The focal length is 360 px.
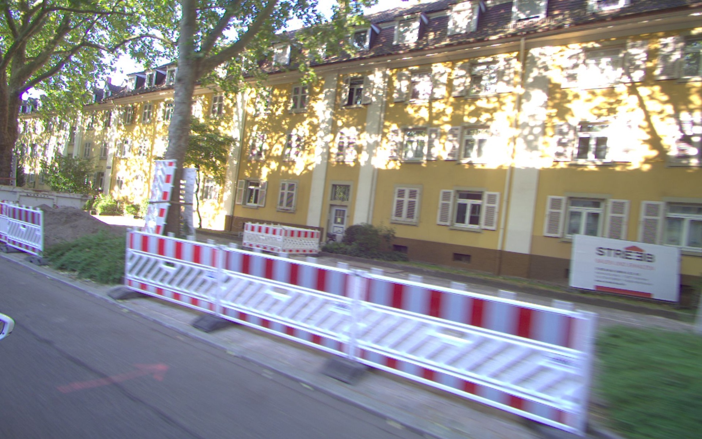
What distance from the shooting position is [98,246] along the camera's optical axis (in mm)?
7821

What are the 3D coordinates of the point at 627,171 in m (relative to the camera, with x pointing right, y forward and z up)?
(10.26, 13.45, 2.07)

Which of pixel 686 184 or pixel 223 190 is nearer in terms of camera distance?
pixel 686 184

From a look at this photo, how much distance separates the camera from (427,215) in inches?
681

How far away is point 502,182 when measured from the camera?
1566 cm

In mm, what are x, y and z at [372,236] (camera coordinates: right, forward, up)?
(834, 15453, -300)

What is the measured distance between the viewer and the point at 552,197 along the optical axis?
47.8 ft

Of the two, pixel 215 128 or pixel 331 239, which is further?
pixel 215 128

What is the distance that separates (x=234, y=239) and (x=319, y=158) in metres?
6.37

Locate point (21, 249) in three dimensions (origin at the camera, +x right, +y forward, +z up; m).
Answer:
(-7.60, 8.29, -0.44)

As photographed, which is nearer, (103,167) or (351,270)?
(351,270)

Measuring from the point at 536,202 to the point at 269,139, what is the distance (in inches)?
628

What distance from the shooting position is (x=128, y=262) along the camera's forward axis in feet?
19.5

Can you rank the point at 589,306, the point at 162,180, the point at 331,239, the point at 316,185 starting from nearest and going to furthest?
the point at 162,180 < the point at 589,306 < the point at 331,239 < the point at 316,185

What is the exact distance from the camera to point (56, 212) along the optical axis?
12420 millimetres

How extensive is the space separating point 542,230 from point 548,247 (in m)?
0.69

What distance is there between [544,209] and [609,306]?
5.02 metres

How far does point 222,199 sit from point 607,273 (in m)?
22.0

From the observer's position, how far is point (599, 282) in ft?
39.7

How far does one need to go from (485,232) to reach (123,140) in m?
32.0

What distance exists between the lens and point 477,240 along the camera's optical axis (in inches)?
631

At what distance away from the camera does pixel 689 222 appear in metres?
12.6

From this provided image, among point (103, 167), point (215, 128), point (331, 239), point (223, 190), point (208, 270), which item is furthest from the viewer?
point (103, 167)
